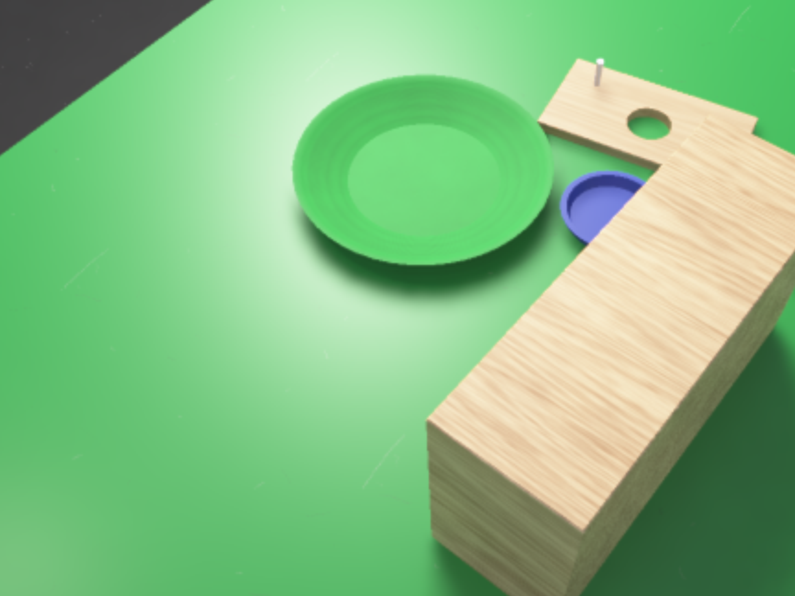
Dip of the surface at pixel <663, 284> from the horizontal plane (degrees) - 0°
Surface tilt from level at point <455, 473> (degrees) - 90°
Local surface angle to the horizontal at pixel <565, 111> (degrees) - 0°
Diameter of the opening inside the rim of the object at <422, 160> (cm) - 16.8cm
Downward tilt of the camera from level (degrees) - 54°
